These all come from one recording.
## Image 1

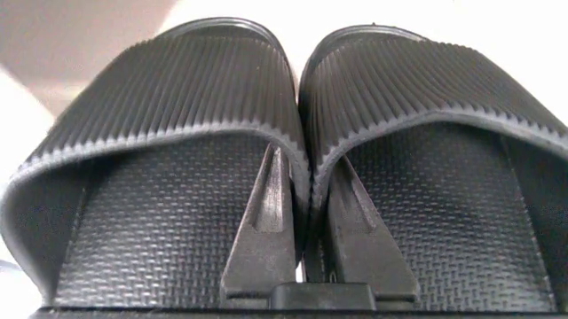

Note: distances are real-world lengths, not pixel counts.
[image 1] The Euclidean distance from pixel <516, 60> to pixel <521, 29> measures 3.9 centimetres.
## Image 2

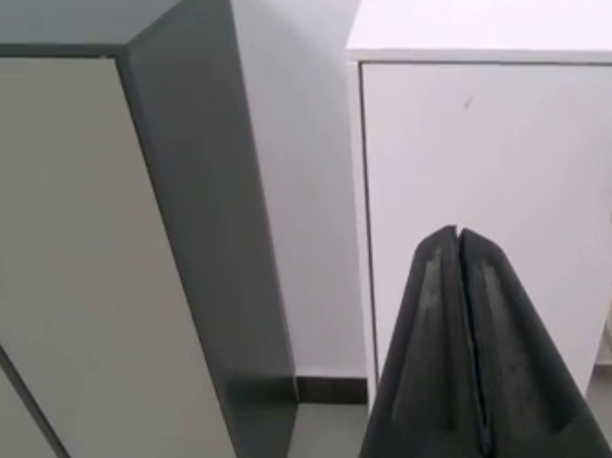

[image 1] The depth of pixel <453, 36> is 30.0 centimetres.
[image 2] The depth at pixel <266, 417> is 88.5 centimetres.
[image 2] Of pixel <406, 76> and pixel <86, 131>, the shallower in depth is pixel <406, 76>.
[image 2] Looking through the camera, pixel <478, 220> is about 52.0 centimetres away.
